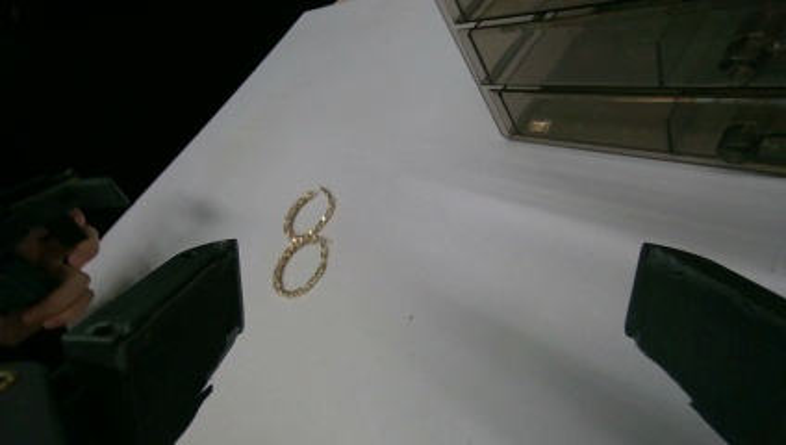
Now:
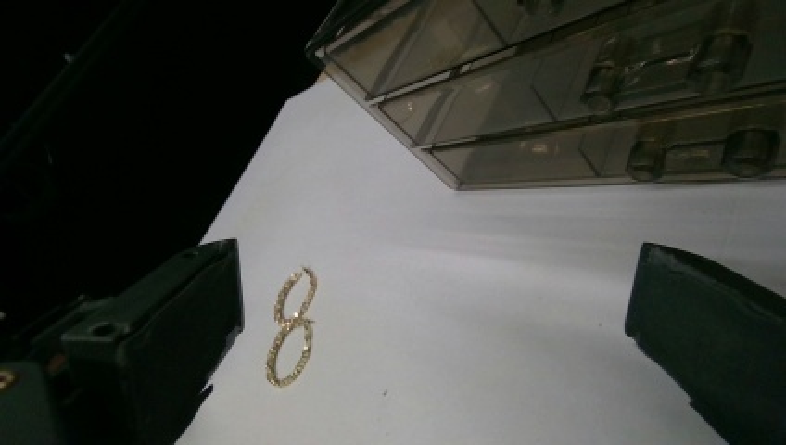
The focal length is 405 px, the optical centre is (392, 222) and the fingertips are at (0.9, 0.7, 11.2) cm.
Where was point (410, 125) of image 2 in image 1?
[490, 60]
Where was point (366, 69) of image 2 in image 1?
out of view
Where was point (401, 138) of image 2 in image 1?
[476, 72]
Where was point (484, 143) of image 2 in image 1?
[560, 95]
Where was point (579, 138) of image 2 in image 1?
[670, 108]
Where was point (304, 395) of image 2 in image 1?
[317, 311]
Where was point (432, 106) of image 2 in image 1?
[512, 45]
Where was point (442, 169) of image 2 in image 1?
[502, 114]
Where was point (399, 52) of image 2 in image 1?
out of view
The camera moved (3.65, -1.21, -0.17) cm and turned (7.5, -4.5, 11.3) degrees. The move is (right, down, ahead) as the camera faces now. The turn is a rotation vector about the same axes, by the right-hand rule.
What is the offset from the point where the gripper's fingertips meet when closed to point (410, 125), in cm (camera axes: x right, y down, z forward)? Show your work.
Match in image 1: (490, 60)
Lens distortion: small
Corrected for the turn = (490, 60) rotated by (-7.5, 4.5, -11.3) degrees = (491, 98)
Disparity in x = 491 - 410 = 81 px
Pixels from centre = 491 - 392 = 99 px
Depth = (focal length × move right - pixels from centre × move ahead) / disparity = (405 × 3.65 - 99 × (-0.17)) / 81 = (1478.25 - (-16.83)) / 81 = 1495.08 / 81 = 18.5 cm
Right of the camera = (x - centre x) × depth / focal length = (410 - 392) × 18.5 / 405 = 0.8 cm
Down from the camera = (y - centre y) × depth / focal length = (125 - 222) × 18.5 / 405 = -4.4 cm
Offset = (right, down, depth) - fingertips = (0.8, -4.4, 18.5) - (0.9, 0.7, 11.2) = (-0.1, -5.1, 7.3) cm
Would the fingertips close on that exact spot? no
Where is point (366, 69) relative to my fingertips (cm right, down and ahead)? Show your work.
Match in image 1: out of view, so can't triangulate
Depth ≈ 15.8 cm
Right of the camera = (x - centre x) × depth / focal length = (366 - 392) × 15.8 / 405 = -1.0 cm
Down from the camera = (y - centre y) × depth / focal length = (69 - 222) × 15.8 / 405 = -6.0 cm
Offset = (right, down, depth) - fingertips = (-1.0, -6.0, 15.8) - (0.9, 0.7, 11.2) = (-1.9, -6.7, 4.6) cm
Would the fingertips close on that exact spot? no
